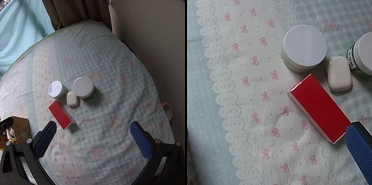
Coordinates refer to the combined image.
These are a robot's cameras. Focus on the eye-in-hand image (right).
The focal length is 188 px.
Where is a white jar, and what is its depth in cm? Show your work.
Position in the image: (304, 49)
Edges: (282, 45), (326, 53)
Size in the image = sqrt((326 - 282)**2 + (53 - 45)**2) = 45 px
Real size ~ 7.0 cm
Distance from the camera = focal length * real size / size in the image = 188 * 7.0 / 45 = 29.2 cm
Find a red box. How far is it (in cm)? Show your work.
Position in the image: (318, 112)
Edges: (308, 120), (333, 100)
Size in the image = sqrt((333 - 308)**2 + (120 - 100)**2) = 32 px
Real size ~ 4.7 cm
Distance from the camera = focal length * real size / size in the image = 188 * 4.7 / 32 = 27.6 cm
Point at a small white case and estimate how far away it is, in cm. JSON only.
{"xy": [339, 74], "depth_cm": 29.5}
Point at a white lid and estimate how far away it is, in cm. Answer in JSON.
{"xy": [371, 55], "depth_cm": 26.5}
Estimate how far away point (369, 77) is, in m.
0.305
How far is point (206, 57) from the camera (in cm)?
31.6
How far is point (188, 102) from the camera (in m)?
0.297
